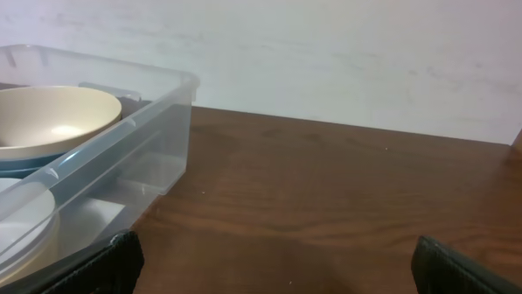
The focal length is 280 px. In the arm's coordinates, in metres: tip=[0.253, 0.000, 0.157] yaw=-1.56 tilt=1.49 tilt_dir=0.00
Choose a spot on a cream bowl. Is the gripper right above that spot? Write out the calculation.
Cream bowl: at (48, 120)
Spot straight below the gripper: below the picture
Error right in the picture ≈ -0.298 m
Error up in the picture ≈ 0.285 m
Picture right, in the arm's axes = (cos(yaw), sin(yaw)) = (cos(-1.56), sin(-1.56)) = (0.011, -1.000)
Picture up, in the arm's axes = (-sin(yaw), cos(yaw)) = (1.000, 0.011)
Move = error right * picture right + error up * picture up = -0.298 * (0.011, -1.000) + 0.285 * (1.000, 0.011) = (0.282, 0.301) m
New position = tip + move = (0.253, 0.000) + (0.282, 0.301) = (0.535, 0.301) m
Distance to move = sqrt(0.282^2 + 0.301^2) = 0.412 m
Lined up (within 0.02 m)? 0.412 >= 0.02, so no
